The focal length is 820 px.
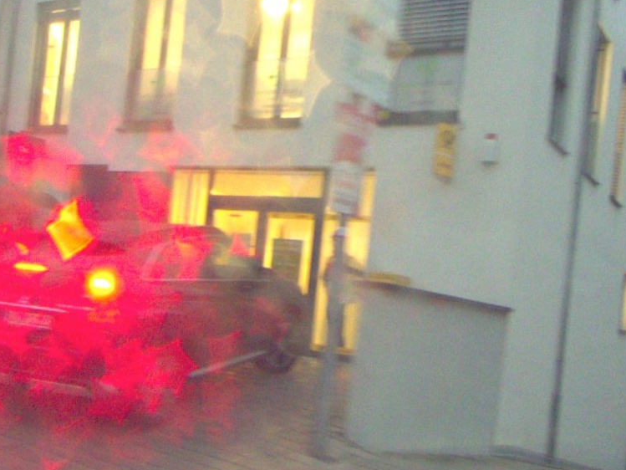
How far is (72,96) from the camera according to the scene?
15.1 m

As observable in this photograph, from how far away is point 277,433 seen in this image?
7.09 m

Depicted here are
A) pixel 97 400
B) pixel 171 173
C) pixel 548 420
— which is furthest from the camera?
pixel 171 173

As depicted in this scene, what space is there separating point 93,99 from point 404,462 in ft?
33.2

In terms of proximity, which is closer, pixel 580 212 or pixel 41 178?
pixel 580 212

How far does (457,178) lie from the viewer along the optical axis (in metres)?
11.5

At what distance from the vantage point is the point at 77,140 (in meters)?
15.0

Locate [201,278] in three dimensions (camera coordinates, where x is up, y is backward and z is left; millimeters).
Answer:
(-392, -7610, 1050)

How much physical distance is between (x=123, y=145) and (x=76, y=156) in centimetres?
116

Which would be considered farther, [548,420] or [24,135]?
[24,135]

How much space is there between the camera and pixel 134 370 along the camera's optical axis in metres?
6.49

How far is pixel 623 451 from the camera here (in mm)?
19862

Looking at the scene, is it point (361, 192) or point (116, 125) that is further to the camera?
point (116, 125)

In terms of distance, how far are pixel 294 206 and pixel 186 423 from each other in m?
6.05

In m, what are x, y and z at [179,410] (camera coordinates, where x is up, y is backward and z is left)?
(-1.56, -7.46, 1.24)

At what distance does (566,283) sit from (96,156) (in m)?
8.28

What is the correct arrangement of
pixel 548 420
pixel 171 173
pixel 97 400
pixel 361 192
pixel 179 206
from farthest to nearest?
pixel 179 206
pixel 171 173
pixel 548 420
pixel 361 192
pixel 97 400

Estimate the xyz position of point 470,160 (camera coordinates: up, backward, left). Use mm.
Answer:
(945, -11394, -2095)

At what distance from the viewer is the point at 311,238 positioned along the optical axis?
42.7 feet

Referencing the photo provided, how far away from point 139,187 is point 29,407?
26.3ft

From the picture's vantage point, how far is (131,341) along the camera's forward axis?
6.49 meters

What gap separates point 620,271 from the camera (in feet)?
57.8

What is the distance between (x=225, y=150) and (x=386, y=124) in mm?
6604
